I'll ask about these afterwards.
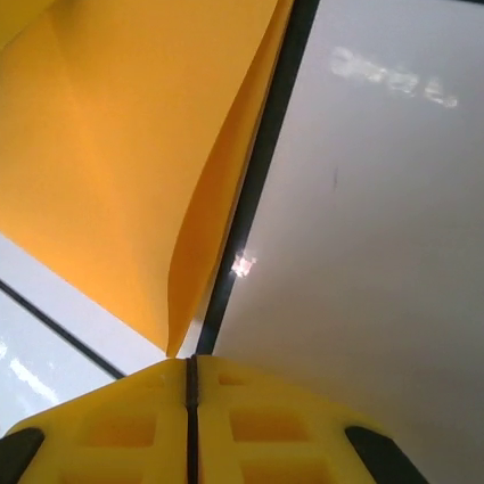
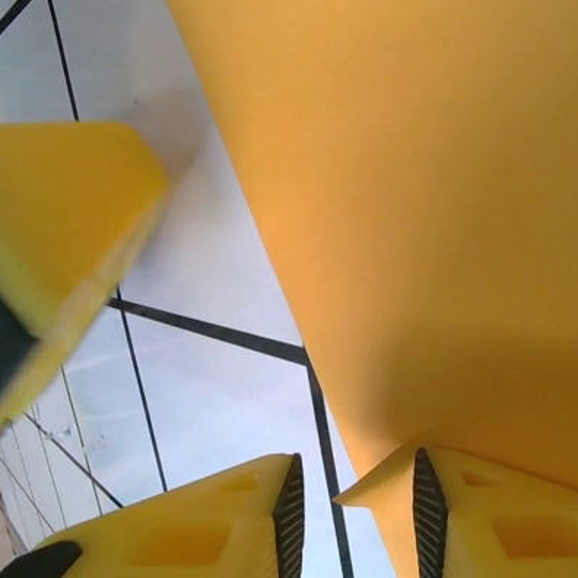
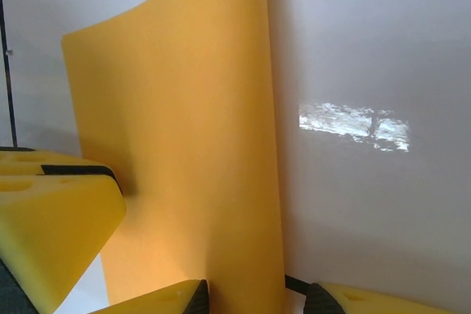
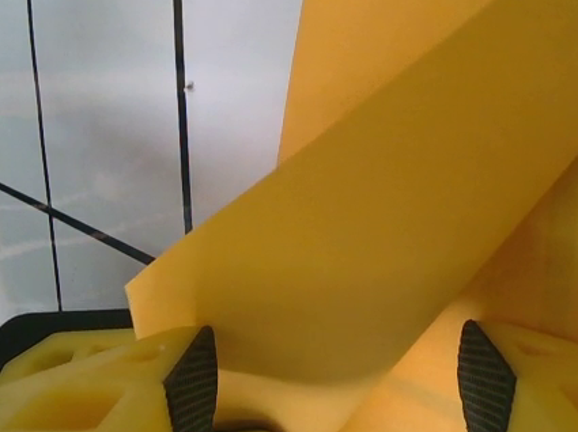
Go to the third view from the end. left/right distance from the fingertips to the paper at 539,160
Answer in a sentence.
That's 0.8 in to the right.
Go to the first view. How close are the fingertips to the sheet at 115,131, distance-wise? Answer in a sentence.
I estimate 2.1 in.
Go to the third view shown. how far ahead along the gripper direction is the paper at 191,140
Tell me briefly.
0.6 in more.
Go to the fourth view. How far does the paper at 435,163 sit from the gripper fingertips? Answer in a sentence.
It's 1.6 in.
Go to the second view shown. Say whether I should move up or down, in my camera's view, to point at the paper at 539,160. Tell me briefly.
Should be up.
